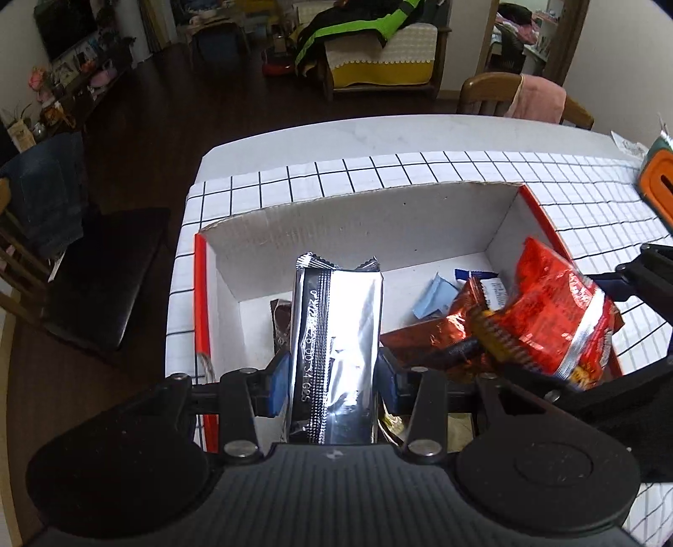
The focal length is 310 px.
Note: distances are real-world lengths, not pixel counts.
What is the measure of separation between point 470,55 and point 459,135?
1.899m

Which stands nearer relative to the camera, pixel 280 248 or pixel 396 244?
pixel 280 248

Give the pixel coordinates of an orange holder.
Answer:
(658, 181)

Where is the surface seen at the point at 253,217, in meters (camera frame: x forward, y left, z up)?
(0.220, 0.058, 0.045)

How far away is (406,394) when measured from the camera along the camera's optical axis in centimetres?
9.7

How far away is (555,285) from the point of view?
5.75 inches

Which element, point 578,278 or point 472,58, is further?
point 472,58

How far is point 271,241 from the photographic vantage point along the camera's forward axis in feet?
0.801

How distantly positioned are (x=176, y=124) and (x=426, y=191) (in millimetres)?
2157

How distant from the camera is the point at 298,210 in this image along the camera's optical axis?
0.226m

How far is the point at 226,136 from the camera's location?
1630 millimetres

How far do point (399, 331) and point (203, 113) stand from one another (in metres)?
2.170

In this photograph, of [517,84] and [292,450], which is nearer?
[292,450]

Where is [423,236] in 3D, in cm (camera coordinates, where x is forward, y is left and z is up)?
(28.1, -8.3, 4.0)

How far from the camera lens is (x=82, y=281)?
670 mm

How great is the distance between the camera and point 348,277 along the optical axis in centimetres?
15.6

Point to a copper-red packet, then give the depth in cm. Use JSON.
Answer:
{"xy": [425, 337], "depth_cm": 22.4}

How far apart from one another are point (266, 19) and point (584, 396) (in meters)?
4.459

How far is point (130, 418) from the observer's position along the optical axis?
0.203 ft

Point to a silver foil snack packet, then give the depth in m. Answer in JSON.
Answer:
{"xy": [337, 337], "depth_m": 0.143}
